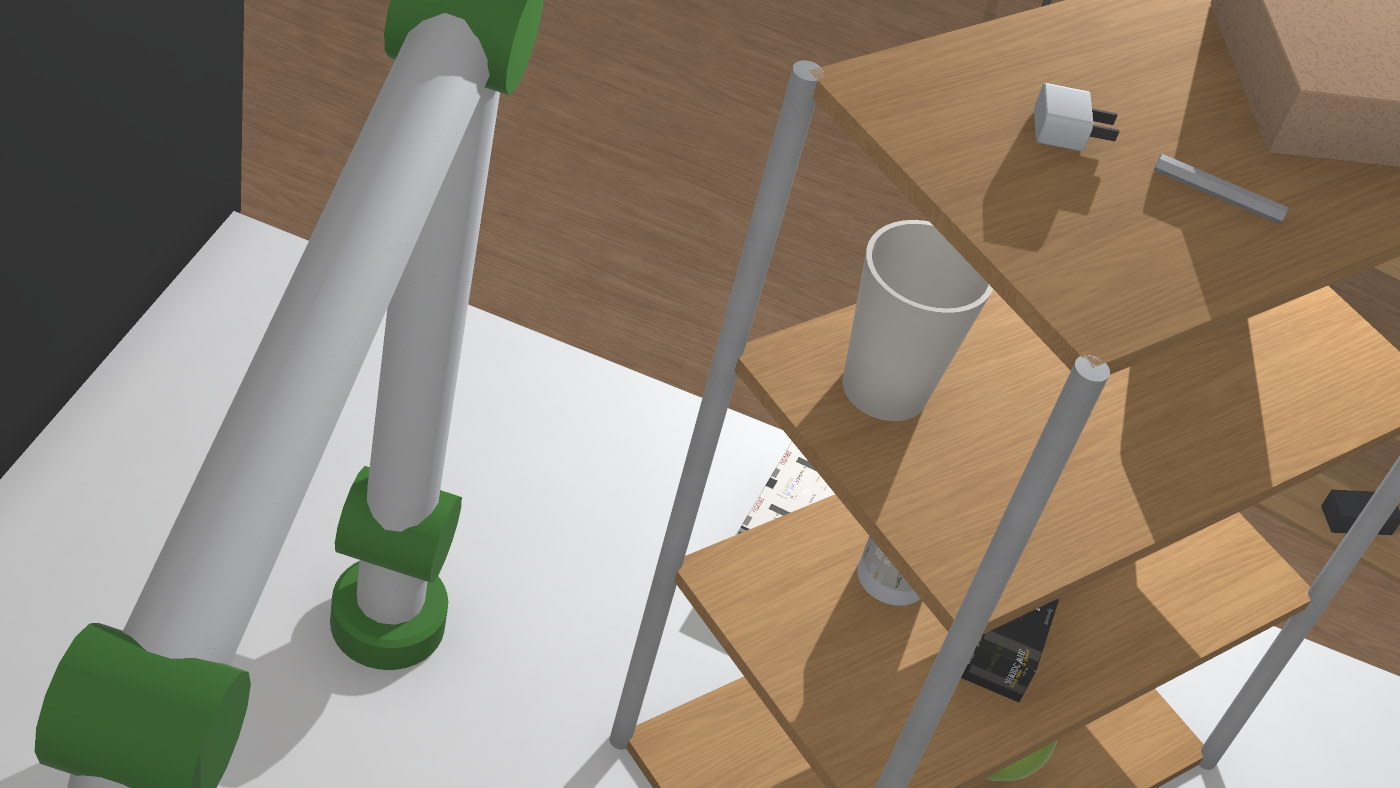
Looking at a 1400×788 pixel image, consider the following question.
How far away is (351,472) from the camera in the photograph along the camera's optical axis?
58.73 inches

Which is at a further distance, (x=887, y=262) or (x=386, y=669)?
(x=386, y=669)

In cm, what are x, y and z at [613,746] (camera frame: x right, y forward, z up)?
(-6.1, 136.8, -24.8)

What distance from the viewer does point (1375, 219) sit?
0.946 m

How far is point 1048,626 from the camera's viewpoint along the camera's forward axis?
3.932ft

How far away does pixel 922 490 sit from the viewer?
1.038m

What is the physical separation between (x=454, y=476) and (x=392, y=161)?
58.4cm

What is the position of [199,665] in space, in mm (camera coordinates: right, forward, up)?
(-209, 812, -113)

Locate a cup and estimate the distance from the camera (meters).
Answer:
[904,330], 1.008 meters

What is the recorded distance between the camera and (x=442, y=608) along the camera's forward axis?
1379 millimetres

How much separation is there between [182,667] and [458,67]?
1.142 feet

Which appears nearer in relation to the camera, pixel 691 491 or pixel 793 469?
pixel 691 491

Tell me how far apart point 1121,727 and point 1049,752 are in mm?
109

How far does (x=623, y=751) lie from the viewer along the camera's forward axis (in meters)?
1.367

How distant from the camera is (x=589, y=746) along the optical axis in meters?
1.365

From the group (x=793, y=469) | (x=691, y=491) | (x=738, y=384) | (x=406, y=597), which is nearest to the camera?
(x=691, y=491)

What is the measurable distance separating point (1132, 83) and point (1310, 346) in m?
0.274

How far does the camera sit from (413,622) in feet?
4.482
